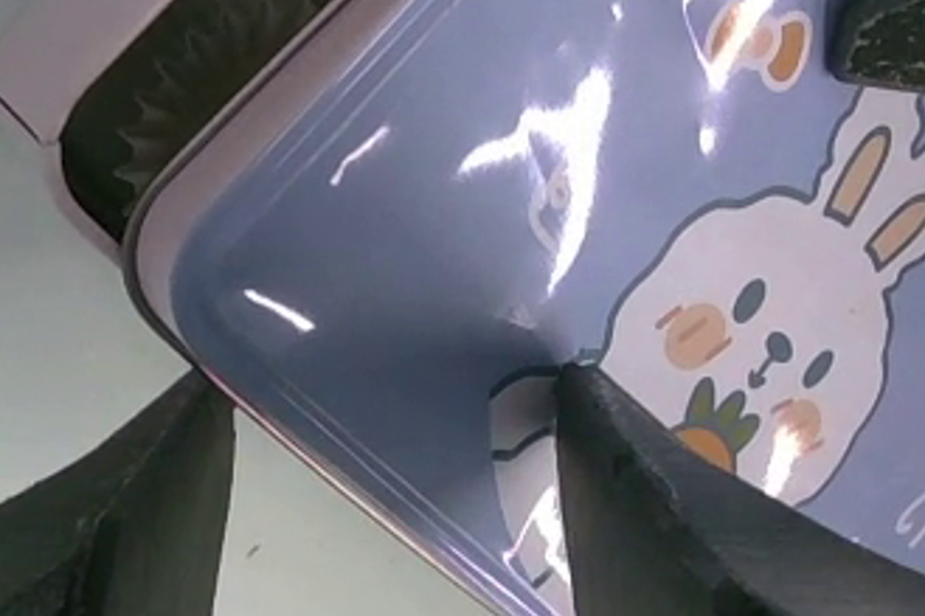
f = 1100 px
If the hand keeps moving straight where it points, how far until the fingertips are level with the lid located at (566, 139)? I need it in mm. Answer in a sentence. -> The approach depth from the fingertips to the lid located at (566, 139) is about 16 mm.
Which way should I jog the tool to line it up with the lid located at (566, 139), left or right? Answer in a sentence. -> In this image, the lid located at (566, 139) sits on the gripper's right.
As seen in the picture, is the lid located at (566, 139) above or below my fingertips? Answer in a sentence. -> In the picture, the lid located at (566, 139) is above the fingertips.
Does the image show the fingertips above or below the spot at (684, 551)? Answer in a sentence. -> In the image, the fingertips are above the spot at (684, 551).
